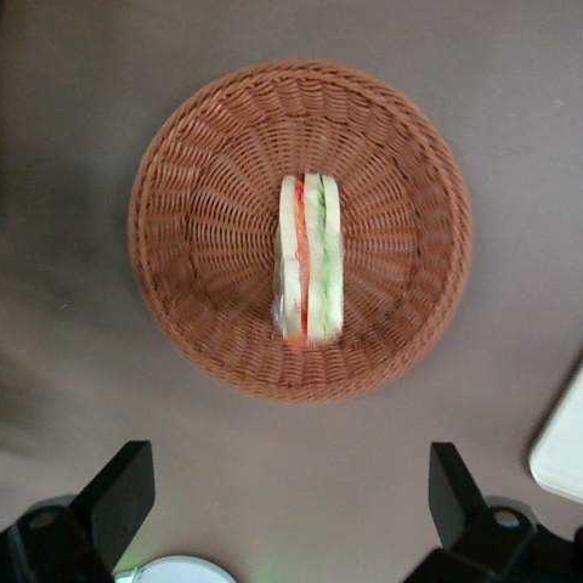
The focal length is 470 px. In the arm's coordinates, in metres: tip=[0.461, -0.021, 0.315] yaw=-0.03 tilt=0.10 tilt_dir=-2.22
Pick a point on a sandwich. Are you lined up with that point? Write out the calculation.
Sandwich: pixel (309, 273)
Where the gripper would land: (327, 303)
Offset right in the picture ≈ -0.016 m
Offset up in the picture ≈ 0.020 m
Picture right, in the arm's axes = (cos(yaw), sin(yaw)) = (cos(-0.03), sin(-0.03)) = (1.000, -0.030)
Picture up, in the arm's axes = (-sin(yaw), cos(yaw)) = (0.030, 1.000)
Move = offset right × picture right + offset up × picture up = -0.016 × (1.000, -0.030) + 0.020 × (0.030, 1.000) = (-0.015, 0.020) m
New position = tip + move = (0.461, -0.021) + (-0.015, 0.020) = (0.446, -0.001) m
Distance to move = √((-0.015)² + 0.020²) = 0.025 m
Lined up (within 0.02 m)? 0.025 ≥ 0.02, so no
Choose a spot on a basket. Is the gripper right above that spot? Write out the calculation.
Basket: pixel (411, 158)
Where the gripper would land: (327, 303)
Offset right in the picture ≈ 0.068 m
Offset up in the picture ≈ 0.107 m
Picture right, in the arm's axes = (cos(yaw), sin(yaw)) = (cos(-0.03), sin(-0.03)) = (1.000, -0.030)
Picture up, in the arm's axes = (-sin(yaw), cos(yaw)) = (0.030, 1.000)
Move = offset right × picture right + offset up × picture up = 0.068 × (1.000, -0.030) + 0.107 × (0.030, 1.000) = (0.071, 0.105) m
New position = tip + move = (0.461, -0.021) + (0.071, 0.105) = (0.532, 0.084) m
Distance to move = √(0.071² + 0.105²) = 0.127 m
Lined up (within 0.02 m)? 0.127 ≥ 0.02, so no
